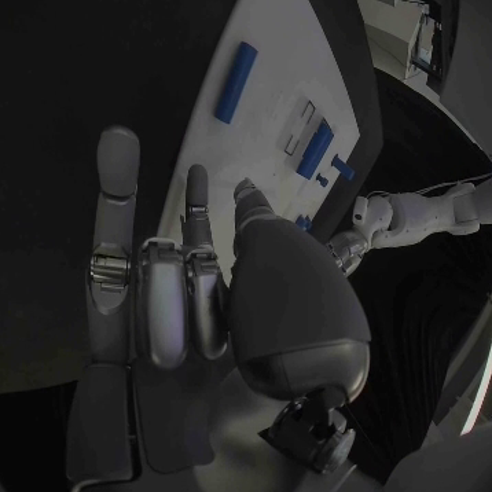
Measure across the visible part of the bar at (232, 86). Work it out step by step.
Actual size ≈ 5.0 cm
Opposite edges: (220, 119), (249, 45)
Size in pixels = √((249 - 220)² + (119 - 45)²) = 79 px
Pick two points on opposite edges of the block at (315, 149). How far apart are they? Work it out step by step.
Actual size ≈ 6.1 cm
Opposite edges: (301, 175), (328, 127)
Size in pixels = √((328 - 301)² + (175 - 127)²) = 55 px
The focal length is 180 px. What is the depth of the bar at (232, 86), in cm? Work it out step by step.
Distance from the camera = focal length × actual size / size in pixels = 180 × 5.0 / 79 = 11.4 cm
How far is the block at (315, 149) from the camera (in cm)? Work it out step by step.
Distance from the camera = focal length × actual size / size in pixels = 180 × 6.1 / 55 = 20.0 cm
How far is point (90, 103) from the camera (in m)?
0.09
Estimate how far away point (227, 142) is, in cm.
16.4
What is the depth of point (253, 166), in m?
0.20
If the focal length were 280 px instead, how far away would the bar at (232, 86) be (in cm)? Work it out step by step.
Distance from the camera = focal length × actual size / size in pixels = 280 × 5.0 / 79 = 17.7 cm
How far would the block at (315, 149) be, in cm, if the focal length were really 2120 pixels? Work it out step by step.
Distance from the camera = focal length × actual size / size in pixels = 2120 × 6.1 / 55 = 235.1 cm
